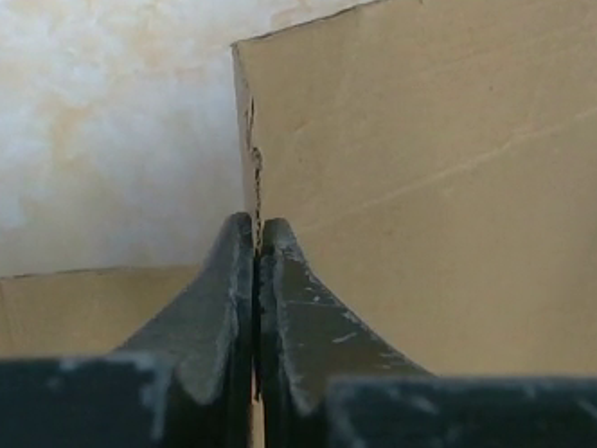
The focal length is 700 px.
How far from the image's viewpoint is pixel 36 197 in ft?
1.12

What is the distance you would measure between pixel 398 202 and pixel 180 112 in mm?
194

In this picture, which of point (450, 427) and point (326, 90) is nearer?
point (450, 427)

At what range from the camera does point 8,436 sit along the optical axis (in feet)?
0.11

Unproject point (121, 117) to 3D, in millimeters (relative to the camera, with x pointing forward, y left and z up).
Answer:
(368, 95, 57)

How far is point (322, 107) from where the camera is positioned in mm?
187

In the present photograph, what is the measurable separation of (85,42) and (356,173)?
232 mm

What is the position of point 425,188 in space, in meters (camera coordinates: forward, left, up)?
(0.226, -0.040, 0.012)

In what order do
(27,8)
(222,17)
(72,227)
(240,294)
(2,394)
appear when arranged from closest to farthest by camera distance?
1. (2,394)
2. (240,294)
3. (72,227)
4. (27,8)
5. (222,17)

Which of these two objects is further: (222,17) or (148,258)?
(222,17)

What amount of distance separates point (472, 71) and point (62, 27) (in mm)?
247

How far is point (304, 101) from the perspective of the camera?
0.18 meters

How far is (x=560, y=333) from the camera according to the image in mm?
331

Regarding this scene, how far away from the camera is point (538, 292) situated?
0.986ft

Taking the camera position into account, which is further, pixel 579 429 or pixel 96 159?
pixel 96 159

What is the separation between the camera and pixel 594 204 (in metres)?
0.30

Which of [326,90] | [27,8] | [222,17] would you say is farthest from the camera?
[222,17]

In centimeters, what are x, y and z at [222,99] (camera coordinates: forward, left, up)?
(39.1, 4.3, 7.0)

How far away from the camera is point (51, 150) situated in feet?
1.15

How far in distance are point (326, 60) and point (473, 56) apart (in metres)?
0.06

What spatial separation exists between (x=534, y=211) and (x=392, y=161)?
0.285 ft

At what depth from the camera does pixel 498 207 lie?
0.26m

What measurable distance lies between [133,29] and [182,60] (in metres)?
0.03
